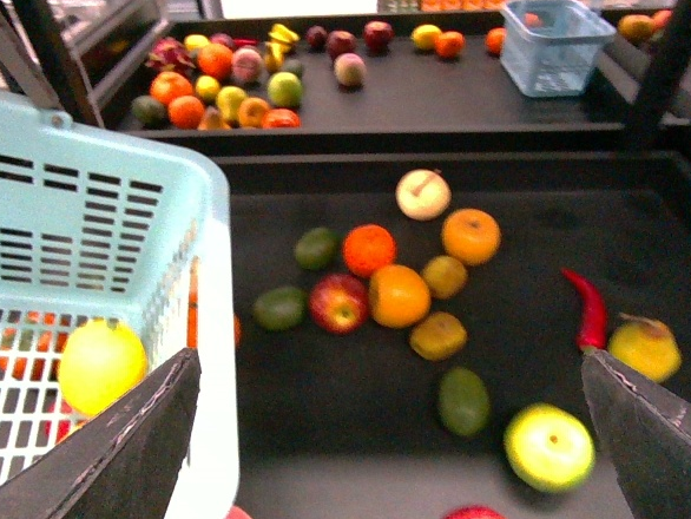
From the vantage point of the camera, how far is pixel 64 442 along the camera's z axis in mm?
70

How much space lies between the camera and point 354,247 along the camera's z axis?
28.82 inches

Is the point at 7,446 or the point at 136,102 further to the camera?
the point at 136,102

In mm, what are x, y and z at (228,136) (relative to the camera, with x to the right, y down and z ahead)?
(-233, -245, 935)

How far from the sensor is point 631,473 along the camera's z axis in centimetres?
8.5

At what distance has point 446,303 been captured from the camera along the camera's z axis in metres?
0.719

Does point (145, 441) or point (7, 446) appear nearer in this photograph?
point (145, 441)

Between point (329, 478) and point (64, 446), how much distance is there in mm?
508

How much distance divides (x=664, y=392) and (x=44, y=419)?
0.485 m

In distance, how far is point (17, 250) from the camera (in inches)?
15.74

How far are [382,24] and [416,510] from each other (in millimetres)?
1322

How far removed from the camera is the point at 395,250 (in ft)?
2.471

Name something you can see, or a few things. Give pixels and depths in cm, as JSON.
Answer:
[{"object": "yellow lemon", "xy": [99, 366], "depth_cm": 37.5}, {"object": "black shelf", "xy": [327, 470], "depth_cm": 53.3}, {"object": "light blue basket", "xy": [114, 234], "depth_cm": 40.7}, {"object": "red apple", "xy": [339, 302], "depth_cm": 65.2}, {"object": "green apple", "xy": [548, 446], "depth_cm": 48.2}, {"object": "red chilli", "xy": [587, 309], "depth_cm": 67.2}]

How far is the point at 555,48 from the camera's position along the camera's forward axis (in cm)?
112.6

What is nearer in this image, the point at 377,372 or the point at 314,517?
the point at 314,517

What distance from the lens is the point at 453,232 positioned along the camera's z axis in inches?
29.99

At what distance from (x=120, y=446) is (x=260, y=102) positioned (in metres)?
1.091

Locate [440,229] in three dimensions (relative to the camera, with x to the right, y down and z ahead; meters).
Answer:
(0.173, -0.055, 0.855)
